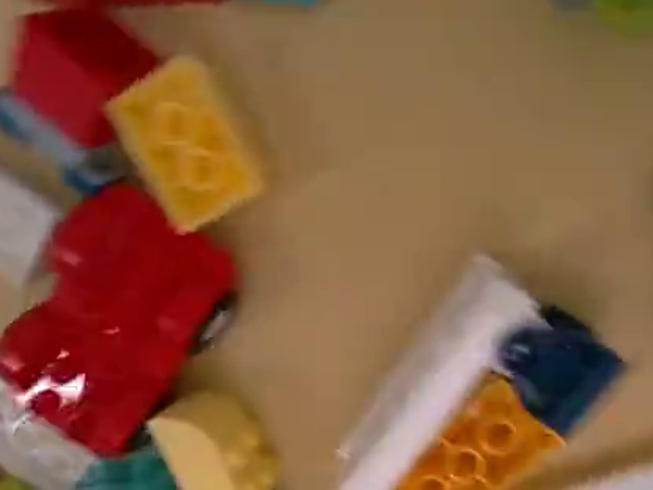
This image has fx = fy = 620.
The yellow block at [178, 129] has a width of 4 cm.
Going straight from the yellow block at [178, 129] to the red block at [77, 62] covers 4 cm.
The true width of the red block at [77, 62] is 3 cm.
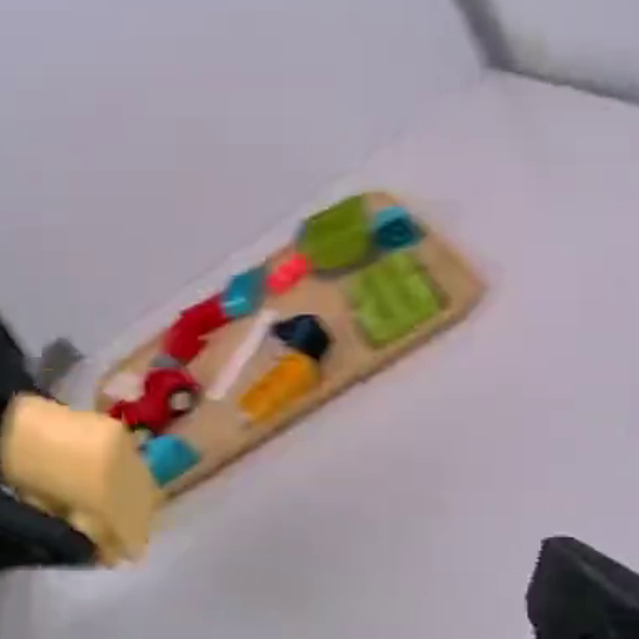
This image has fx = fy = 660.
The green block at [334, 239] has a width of 6 cm.
